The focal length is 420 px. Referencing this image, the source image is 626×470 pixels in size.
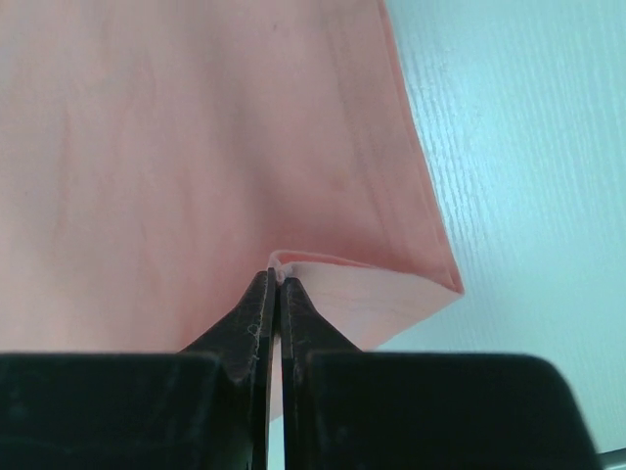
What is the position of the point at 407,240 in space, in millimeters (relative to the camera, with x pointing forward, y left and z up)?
(228, -50, -3)

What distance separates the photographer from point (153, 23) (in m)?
0.195

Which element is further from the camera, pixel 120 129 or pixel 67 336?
pixel 67 336

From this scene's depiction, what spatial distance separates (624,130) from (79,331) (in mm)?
312

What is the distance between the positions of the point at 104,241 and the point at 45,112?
73 mm

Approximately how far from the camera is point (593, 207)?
0.223 metres

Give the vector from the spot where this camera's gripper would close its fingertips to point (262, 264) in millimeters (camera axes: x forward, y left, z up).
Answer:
(83, 15, 1)

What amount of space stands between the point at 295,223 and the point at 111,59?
0.402ft

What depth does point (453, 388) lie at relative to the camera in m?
0.033

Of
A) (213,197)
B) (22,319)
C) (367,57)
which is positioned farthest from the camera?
(22,319)

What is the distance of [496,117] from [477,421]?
20.5 cm

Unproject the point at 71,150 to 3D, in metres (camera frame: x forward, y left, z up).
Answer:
(0.213, 0.126, 0.044)

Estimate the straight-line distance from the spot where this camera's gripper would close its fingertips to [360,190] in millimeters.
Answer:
89

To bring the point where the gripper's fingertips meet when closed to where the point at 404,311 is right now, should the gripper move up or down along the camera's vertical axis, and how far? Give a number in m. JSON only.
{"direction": "down", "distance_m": 0.025}

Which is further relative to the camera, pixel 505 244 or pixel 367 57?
pixel 505 244

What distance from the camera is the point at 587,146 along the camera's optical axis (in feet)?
0.701

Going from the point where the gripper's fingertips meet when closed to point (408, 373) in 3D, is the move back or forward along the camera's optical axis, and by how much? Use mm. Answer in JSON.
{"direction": "back", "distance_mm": 115}

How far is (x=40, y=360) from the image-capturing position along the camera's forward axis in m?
0.033

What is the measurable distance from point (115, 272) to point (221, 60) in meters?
0.130

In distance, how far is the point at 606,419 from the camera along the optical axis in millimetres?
265

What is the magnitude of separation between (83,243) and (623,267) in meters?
0.294

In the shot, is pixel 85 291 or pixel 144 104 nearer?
pixel 144 104

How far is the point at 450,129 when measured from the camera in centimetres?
21.1

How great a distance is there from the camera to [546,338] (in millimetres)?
247

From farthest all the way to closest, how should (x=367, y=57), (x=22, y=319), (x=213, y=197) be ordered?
(x=22, y=319) → (x=213, y=197) → (x=367, y=57)

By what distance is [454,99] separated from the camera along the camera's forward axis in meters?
0.207

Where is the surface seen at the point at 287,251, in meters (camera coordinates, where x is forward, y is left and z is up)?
(0.229, 0.014, -0.009)
